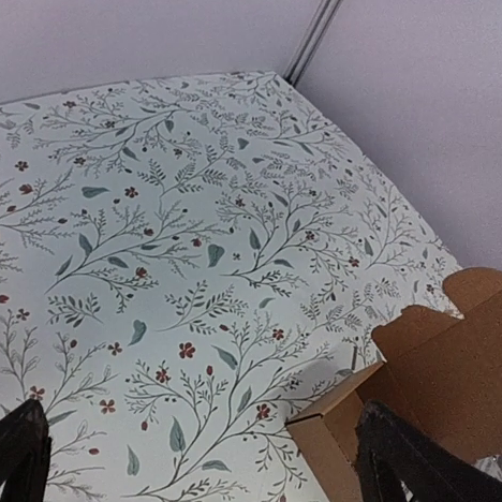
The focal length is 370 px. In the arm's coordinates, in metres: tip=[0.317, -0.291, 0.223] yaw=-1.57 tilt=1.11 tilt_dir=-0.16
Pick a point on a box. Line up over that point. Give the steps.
Box: pixel (456, 375)
Going straight down, the gripper lands at: (119, 456)
Gap right in the image ≈ 0.274 m
Gap up in the image ≈ 0.046 m
Image right, in the arm's axes = (cos(yaw), sin(yaw)) = (cos(-1.57), sin(-1.57)) = (0.001, -1.000)
Image up, in the arm's axes = (-sin(yaw), cos(yaw)) = (1.000, 0.001)
Move = gap right * image right + gap up * image up = 0.274 * (0.001, -1.000) + 0.046 * (1.000, 0.001) = (0.046, -0.274) m
New position = tip + move = (0.317, -0.291) + (0.046, -0.274) = (0.363, -0.565) m
Length of the move = sqrt(0.046^2 + (-0.274)^2) = 0.278 m
Already lined up (within 0.02 m)? 0.278 >= 0.02, so no
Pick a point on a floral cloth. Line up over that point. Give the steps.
Floral cloth: pixel (163, 260)
Going straight down, the gripper lands at: (119, 456)
Gap right in the image ≈ 0.027 m
Gap up in the image ≈ 0.204 m
Image right, in the arm's axes = (cos(yaw), sin(yaw)) = (cos(-1.57), sin(-1.57)) = (0.001, -1.000)
Image up, in the arm's axes = (-sin(yaw), cos(yaw)) = (1.000, 0.001)
Move = gap right * image right + gap up * image up = 0.027 * (0.001, -1.000) + 0.204 * (1.000, 0.001) = (0.204, -0.027) m
New position = tip + move = (0.317, -0.291) + (0.204, -0.027) = (0.521, -0.318) m
Length of the move = sqrt(0.204^2 + (-0.027)^2) = 0.206 m
Already lined up (within 0.02 m)? 0.206 >= 0.02, so no
